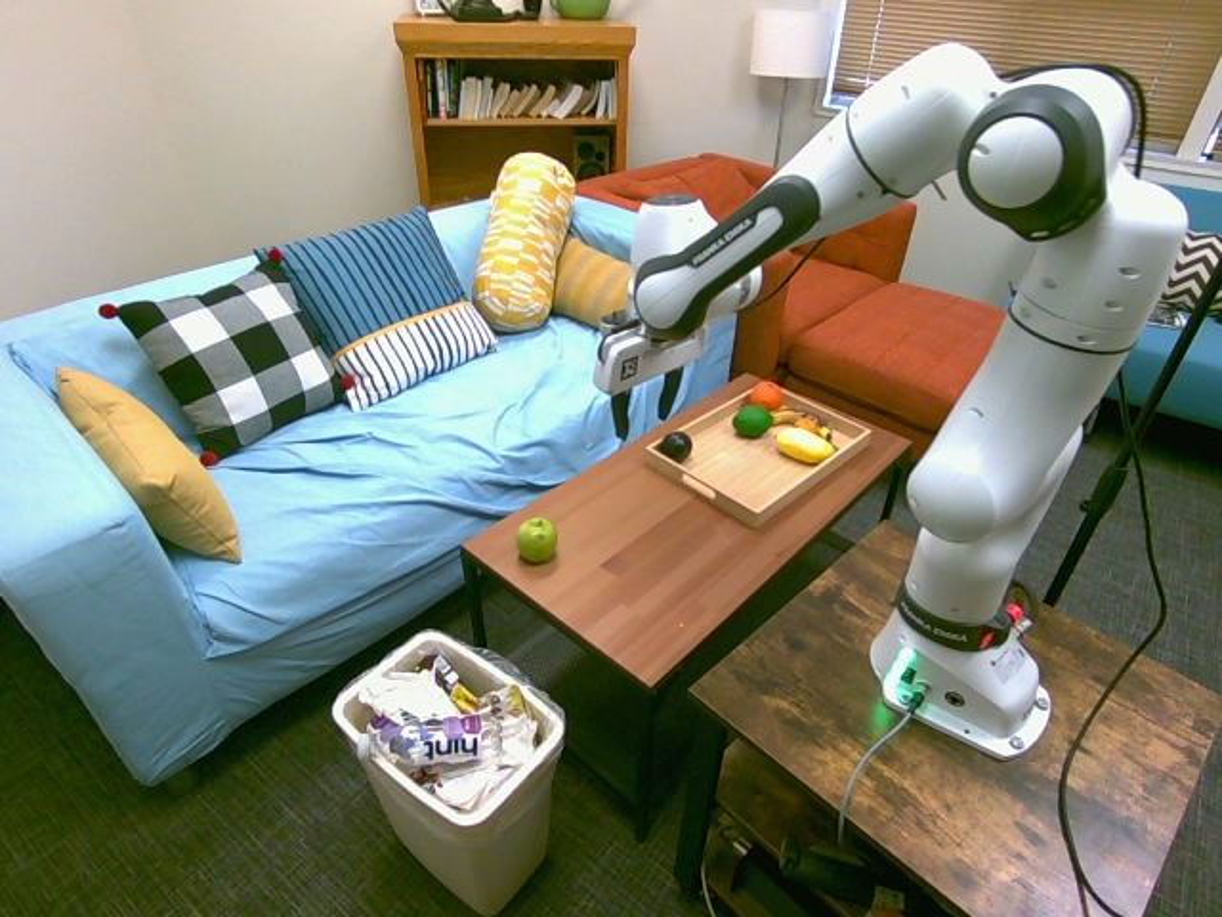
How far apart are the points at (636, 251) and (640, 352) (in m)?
0.138
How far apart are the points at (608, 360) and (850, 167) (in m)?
0.400
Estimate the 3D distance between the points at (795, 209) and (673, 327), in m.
0.195
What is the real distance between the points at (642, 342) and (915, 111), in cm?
45.0
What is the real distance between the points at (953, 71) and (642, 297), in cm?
37.8
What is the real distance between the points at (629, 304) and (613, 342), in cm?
6.1
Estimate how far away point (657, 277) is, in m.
0.873
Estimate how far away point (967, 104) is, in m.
0.664
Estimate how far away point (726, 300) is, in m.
0.913
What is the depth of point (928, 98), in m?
0.673
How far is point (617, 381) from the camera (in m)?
1.040
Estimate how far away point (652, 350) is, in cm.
106.5
